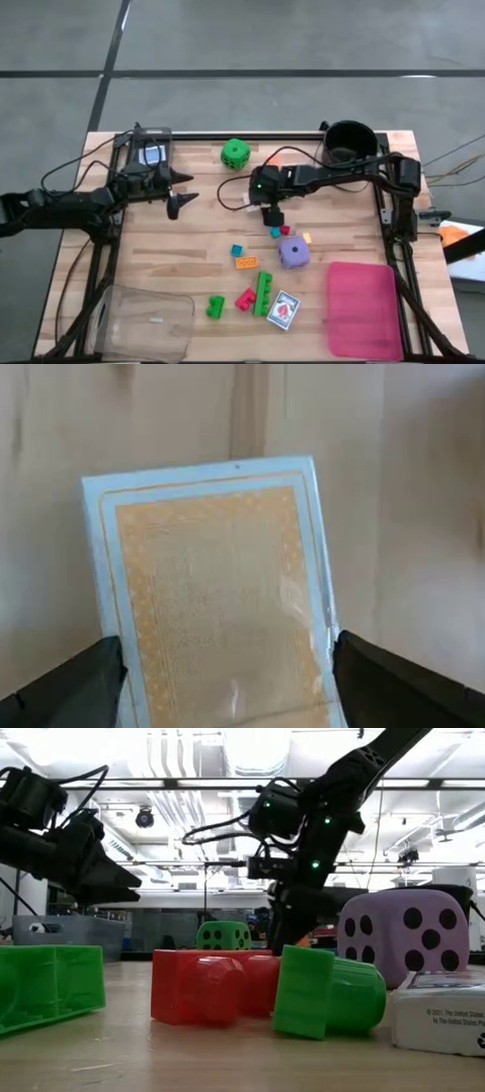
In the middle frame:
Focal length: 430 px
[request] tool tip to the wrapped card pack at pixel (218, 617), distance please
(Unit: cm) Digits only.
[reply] 1.4
